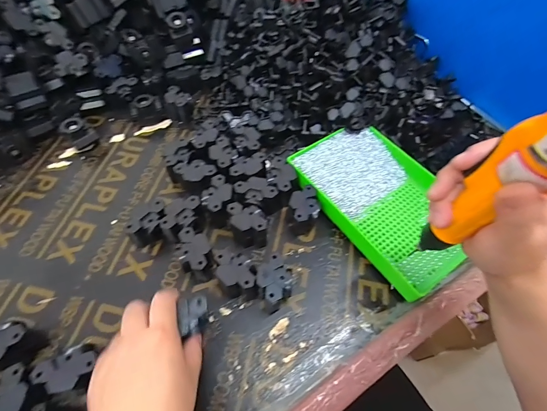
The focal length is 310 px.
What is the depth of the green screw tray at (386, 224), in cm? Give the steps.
Edges: (324, 137), (450, 272)
Real size ≈ 25.4 cm
Size in pixels = √((450 − 324)² + (272 − 137)²) = 185 px
Depth = focal length × real size / size in pixels = 310 × 25.4 / 185 = 42.6 cm
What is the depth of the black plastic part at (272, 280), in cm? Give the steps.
Edges: (263, 260), (277, 309)
Real size ≈ 5.9 cm
Size in pixels = √((277 − 263)² + (309 − 260)²) = 51 px
Depth = focal length × real size / size in pixels = 310 × 5.9 / 51 = 35.9 cm
